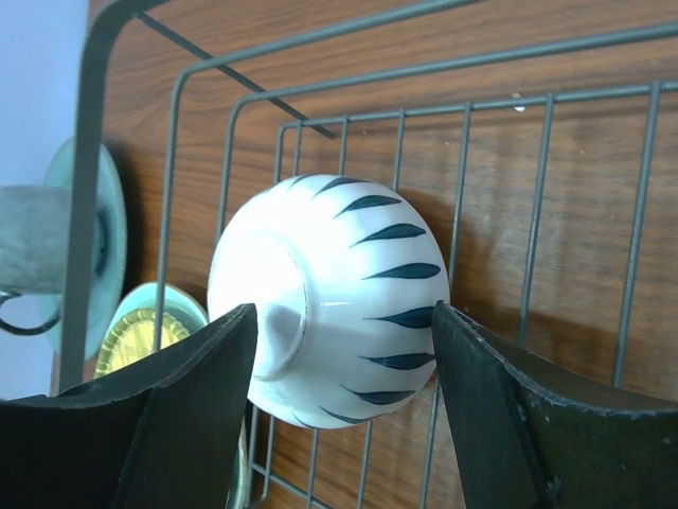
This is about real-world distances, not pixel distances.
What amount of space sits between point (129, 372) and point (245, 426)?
0.189 m

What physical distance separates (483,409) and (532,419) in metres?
0.025

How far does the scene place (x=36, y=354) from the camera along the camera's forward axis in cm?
48.7

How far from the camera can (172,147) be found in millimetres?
192

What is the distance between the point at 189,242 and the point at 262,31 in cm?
15.8

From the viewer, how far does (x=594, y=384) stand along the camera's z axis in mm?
76

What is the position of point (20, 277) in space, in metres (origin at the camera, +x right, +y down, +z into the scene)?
(-0.263, 0.013, 0.331)

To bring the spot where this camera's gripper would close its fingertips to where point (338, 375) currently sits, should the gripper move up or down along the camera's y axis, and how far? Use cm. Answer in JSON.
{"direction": "down", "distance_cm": 2.1}

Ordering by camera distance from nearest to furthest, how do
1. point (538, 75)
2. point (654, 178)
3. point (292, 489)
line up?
point (654, 178) < point (538, 75) < point (292, 489)

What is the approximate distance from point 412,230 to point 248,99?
0.362ft

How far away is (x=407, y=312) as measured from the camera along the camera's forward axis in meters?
0.142

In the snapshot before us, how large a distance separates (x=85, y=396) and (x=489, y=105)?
0.162 meters

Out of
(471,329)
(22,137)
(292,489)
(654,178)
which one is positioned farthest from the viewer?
(22,137)

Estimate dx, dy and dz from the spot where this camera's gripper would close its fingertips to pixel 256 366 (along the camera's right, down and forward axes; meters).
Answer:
(-0.032, 0.020, 0.002)

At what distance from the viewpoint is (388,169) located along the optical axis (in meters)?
0.213

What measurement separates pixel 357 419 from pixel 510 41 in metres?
0.168

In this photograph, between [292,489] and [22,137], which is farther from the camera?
[22,137]

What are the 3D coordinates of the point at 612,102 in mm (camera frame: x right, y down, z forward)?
(99, -59, 154)

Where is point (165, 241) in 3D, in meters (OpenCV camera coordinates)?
(-0.086, -0.009, 0.196)

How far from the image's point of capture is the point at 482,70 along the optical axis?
0.184 meters

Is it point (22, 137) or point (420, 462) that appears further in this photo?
point (22, 137)

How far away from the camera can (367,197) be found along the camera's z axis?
0.496ft

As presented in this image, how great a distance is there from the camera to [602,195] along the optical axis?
0.155 m

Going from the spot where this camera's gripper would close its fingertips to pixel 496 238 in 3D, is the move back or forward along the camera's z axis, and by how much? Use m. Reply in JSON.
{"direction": "forward", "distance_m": 0.030}

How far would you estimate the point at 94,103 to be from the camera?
0.553ft

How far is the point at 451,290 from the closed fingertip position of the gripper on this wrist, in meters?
0.064

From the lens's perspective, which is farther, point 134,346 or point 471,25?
point 134,346
